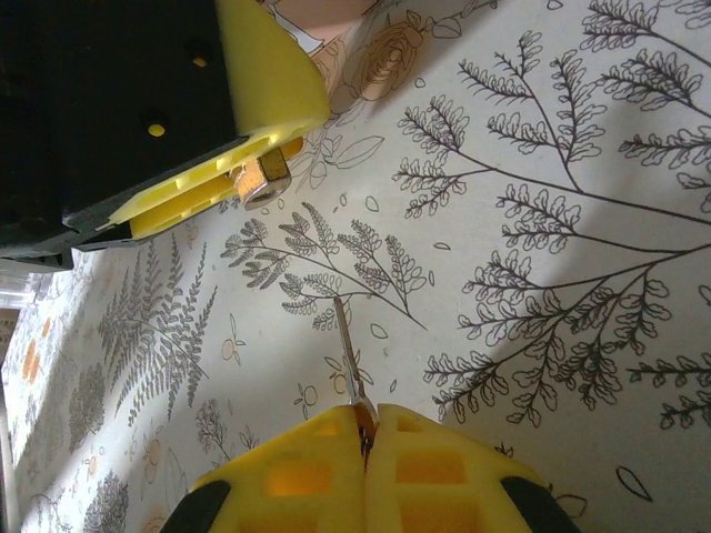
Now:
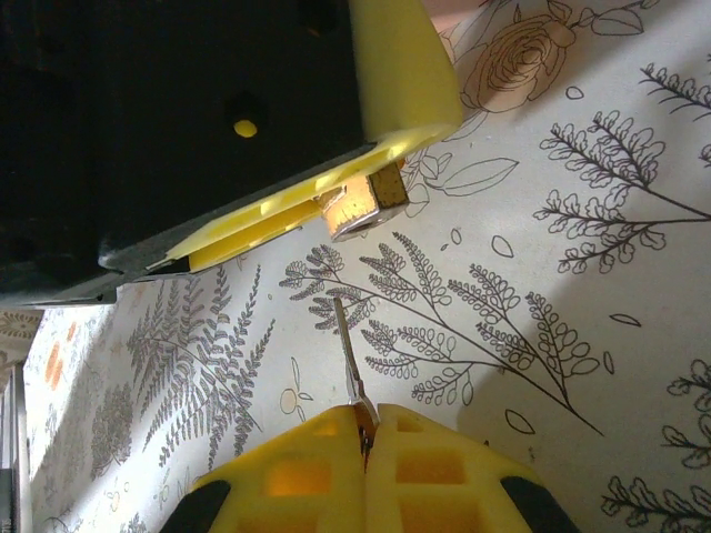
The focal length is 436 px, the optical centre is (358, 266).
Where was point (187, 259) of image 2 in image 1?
[127, 225]
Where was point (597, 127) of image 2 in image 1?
[432, 108]
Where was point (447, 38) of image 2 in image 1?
[341, 41]
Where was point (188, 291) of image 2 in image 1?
[148, 273]
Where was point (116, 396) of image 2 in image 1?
[89, 377]
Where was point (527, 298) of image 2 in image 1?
[386, 240]
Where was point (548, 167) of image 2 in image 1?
[402, 140]
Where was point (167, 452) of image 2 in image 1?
[134, 413]
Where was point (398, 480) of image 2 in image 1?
on the gripper
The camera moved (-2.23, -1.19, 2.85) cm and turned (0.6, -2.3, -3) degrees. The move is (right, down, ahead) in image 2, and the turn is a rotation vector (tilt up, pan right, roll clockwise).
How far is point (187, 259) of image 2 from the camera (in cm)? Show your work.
In image 1: (127, 225)
Lens distortion: small
With the camera's turn undone = (127, 225) rotated by (-0.6, 2.3, 3) degrees = (151, 219)
Shift in y = 219 - 259 = -40 px
Pixels from centre = 219 - 266 = -47 px
Depth = (focal length × move down - pixels from centre × move ahead) / shift = (436 × (-1.19) - (-47) × 2.85) / (-40) = (-518.84 - (-133.95)) / (-40) = -384.89 / (-40) = 9.6 cm
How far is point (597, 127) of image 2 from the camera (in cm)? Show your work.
In image 1: (432, 108)
Lens distortion: small
With the camera's turn undone = (432, 108) rotated by (-0.6, 2.3, 3) degrees = (458, 116)
Shift in x = 458 - 597 = -139 px
Pixels from centre = 458 - 358 = 100 px
Depth = (focal length × move right - pixels from centre × move ahead) / shift = (436 × (-2.23) - 100 × 2.85) / (-139) = (-972.28 - 285) / (-139) = -1257.28 / (-139) = 9.0 cm
